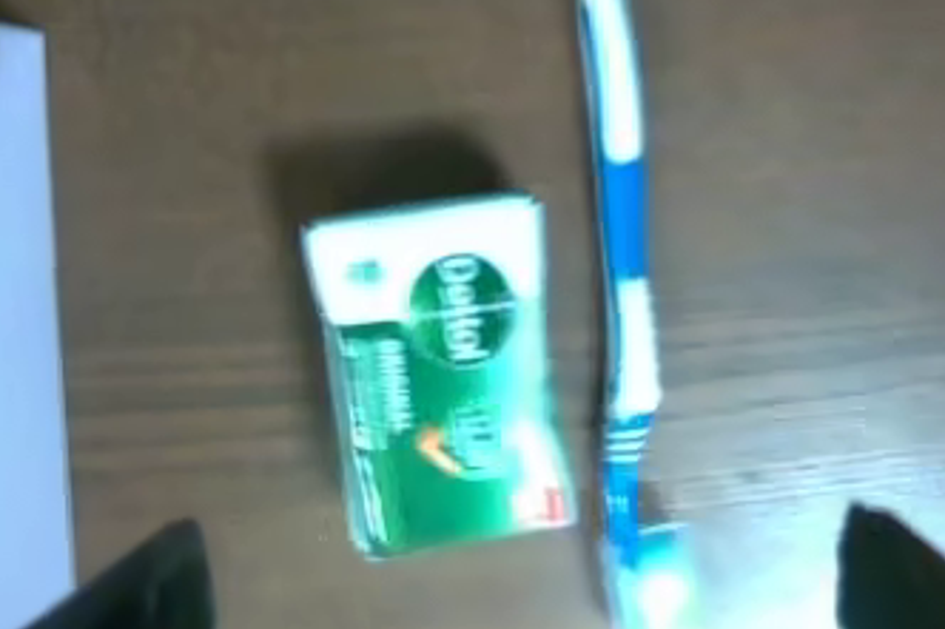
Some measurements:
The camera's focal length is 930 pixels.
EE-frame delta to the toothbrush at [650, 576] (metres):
0.044 right / 0.125 down / 0.124 forward
